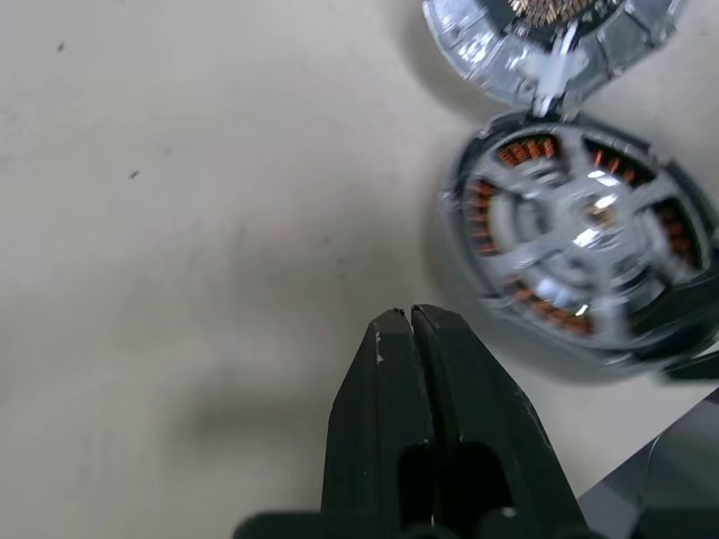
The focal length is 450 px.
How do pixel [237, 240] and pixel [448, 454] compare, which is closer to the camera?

pixel [448, 454]

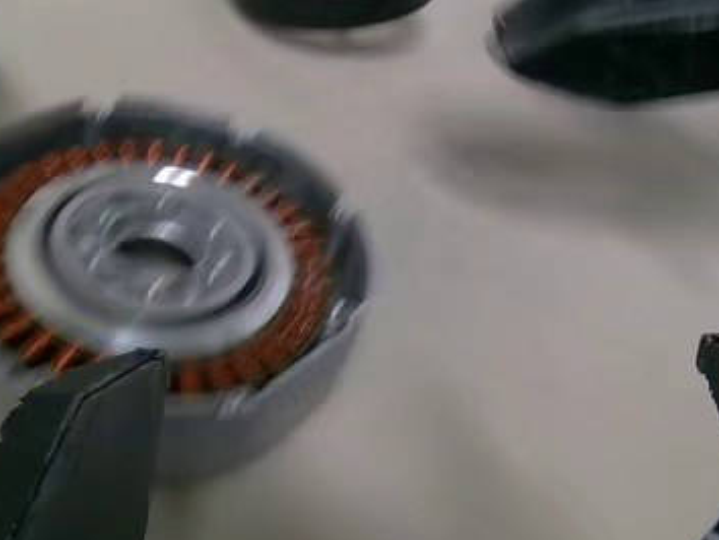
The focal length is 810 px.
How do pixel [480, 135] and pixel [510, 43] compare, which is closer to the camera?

pixel [510, 43]

